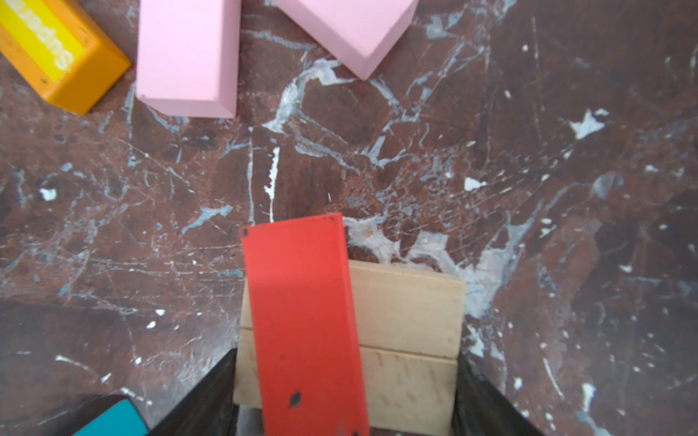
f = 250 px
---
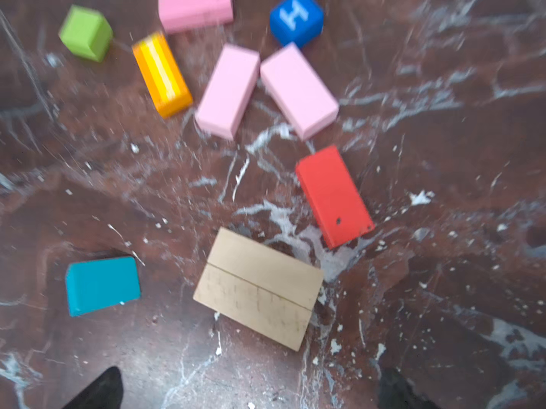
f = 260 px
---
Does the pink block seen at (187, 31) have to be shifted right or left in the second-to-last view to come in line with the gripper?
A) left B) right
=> B
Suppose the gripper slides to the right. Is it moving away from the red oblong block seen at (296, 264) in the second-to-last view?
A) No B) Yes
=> B
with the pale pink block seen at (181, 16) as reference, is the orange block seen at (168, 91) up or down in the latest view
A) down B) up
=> A
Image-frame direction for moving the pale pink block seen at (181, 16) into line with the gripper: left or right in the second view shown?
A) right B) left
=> A
